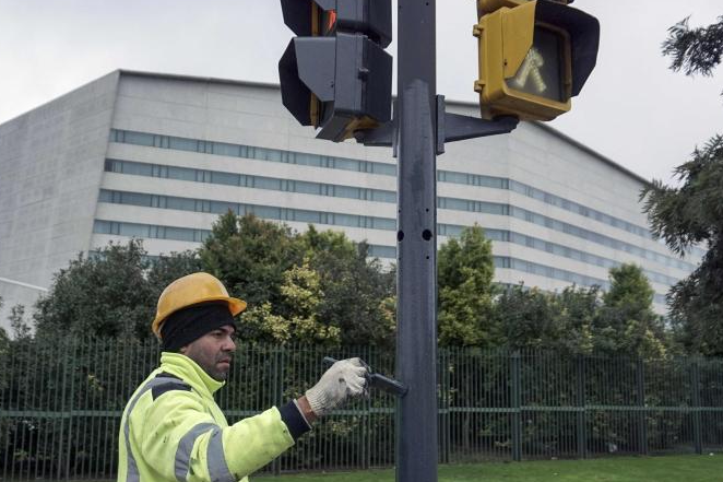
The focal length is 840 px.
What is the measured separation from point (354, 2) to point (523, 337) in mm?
19788

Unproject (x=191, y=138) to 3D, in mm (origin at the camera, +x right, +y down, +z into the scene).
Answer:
(-12693, -7663, 62788)

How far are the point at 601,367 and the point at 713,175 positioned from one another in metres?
13.3

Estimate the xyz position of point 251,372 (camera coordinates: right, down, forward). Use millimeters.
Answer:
(-1923, 2295, 14628)

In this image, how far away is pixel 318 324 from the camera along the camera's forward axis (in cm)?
1718

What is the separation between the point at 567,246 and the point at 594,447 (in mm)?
60663

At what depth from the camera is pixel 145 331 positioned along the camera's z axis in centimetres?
1579

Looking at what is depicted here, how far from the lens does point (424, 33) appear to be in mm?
3109

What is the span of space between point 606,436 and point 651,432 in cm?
152

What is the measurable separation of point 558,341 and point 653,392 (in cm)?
260

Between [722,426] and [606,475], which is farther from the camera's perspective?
[722,426]

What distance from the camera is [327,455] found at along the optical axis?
15184 mm

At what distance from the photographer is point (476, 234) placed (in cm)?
3057

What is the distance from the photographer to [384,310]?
1774 cm

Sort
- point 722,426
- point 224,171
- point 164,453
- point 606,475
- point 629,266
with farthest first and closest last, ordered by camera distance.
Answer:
point 224,171
point 629,266
point 722,426
point 606,475
point 164,453

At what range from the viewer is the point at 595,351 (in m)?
21.4

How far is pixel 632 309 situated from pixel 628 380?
225 inches

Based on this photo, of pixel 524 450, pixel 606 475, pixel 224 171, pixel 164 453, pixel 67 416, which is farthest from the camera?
pixel 224 171

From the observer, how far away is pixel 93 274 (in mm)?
16983

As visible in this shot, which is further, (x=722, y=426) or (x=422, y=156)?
(x=722, y=426)

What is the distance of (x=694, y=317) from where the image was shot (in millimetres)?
7144

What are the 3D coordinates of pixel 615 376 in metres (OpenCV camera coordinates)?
(5.79, 3.09, 19.34)

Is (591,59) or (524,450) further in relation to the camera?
(524,450)
